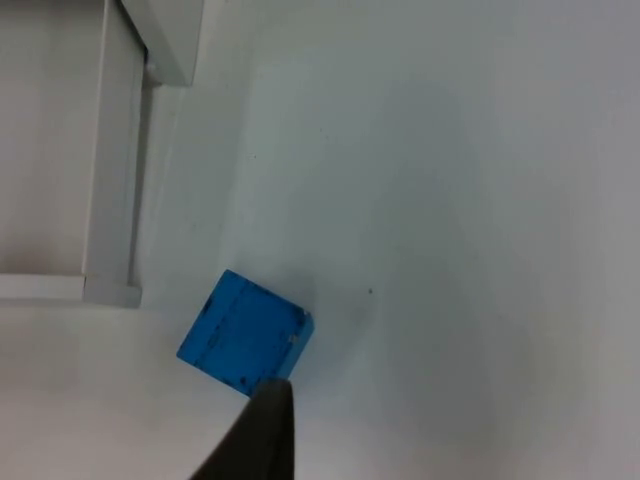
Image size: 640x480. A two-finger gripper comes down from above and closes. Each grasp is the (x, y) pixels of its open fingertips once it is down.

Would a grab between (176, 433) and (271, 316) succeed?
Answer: No

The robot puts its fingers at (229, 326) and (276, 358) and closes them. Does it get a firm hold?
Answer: No

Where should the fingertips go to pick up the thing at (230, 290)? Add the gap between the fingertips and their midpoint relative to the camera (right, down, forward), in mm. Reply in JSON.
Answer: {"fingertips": [[195, 312], [312, 373]], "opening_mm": 71, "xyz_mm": [-35, 45, 323]}

